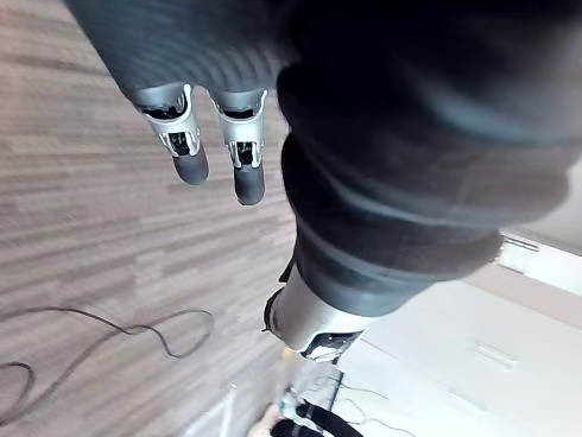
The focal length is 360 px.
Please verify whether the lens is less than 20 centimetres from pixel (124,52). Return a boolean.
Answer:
true
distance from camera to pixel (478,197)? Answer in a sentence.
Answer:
The estimated depth of pixel (478,197) from the camera is 7.0 centimetres.
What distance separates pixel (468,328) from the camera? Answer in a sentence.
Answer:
The image puts pixel (468,328) at a depth of 227.6 centimetres.
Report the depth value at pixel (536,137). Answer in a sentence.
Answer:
From where the picture was taken, pixel (536,137) is about 6.3 centimetres away.
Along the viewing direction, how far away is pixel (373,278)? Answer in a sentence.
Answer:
The camera is separated from pixel (373,278) by 9.2 centimetres.
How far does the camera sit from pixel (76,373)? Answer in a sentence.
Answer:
The depth of pixel (76,373) is 83.0 centimetres.
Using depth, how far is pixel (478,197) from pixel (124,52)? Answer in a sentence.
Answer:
Measured point to point, pixel (478,197) and pixel (124,52) are 8.4 centimetres apart.
